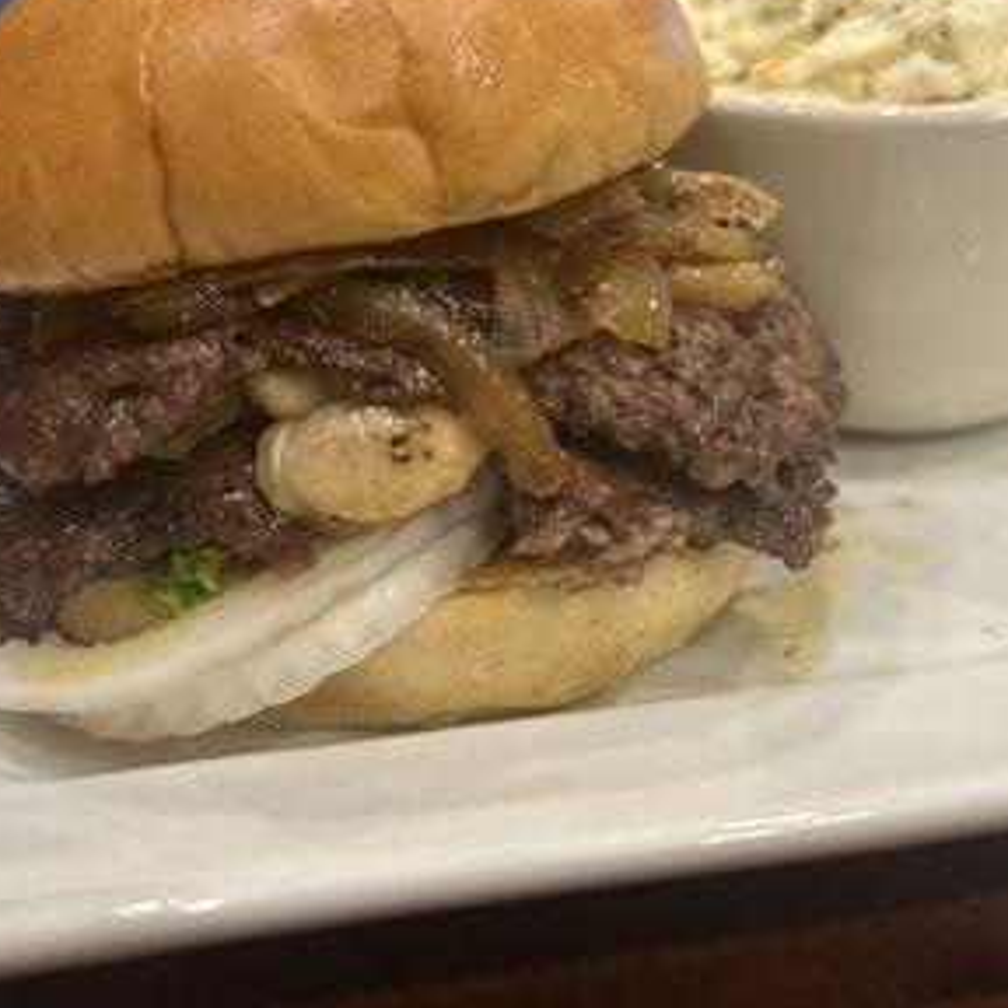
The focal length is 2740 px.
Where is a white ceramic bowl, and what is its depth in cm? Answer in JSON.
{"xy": [960, 229], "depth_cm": 44.0}
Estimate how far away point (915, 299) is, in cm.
44.9
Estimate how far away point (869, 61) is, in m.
0.434
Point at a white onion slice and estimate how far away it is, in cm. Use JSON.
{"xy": [218, 635], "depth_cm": 35.5}
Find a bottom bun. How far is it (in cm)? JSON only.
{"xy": [523, 642], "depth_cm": 36.4}
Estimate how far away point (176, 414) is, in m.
0.355
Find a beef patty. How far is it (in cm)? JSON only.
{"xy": [148, 397], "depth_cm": 35.6}
